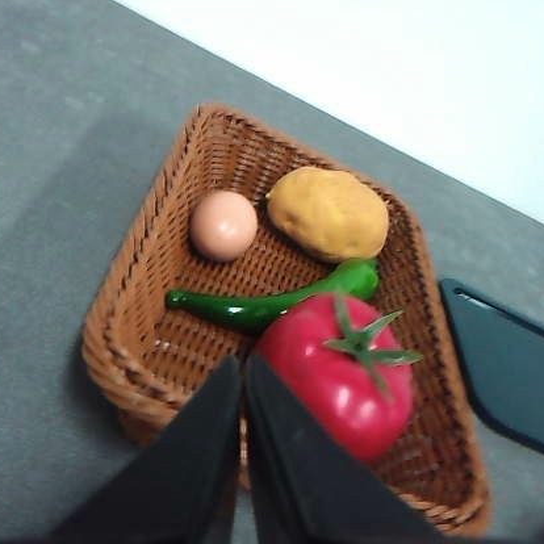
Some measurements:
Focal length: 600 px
<question>How far must the arm move sideways so the gripper is aligned with the round red tomato located at (x=338, y=376)? Answer in cm.</question>
<answer>Right 4.1 centimeters.</answer>
<question>Does the TCP fall short of the green pepper located at (x=267, y=300) after 31 centimeters along its heading? Reply YES or NO.</question>
<answer>NO.</answer>
<question>The green pepper located at (x=267, y=300): left or right of the hand?</question>
<answer>Right.</answer>
<question>Would you say the end effector should go up or down, in its camera view, to point directly at the round red tomato located at (x=338, y=376)?</question>
<answer>Down.</answer>
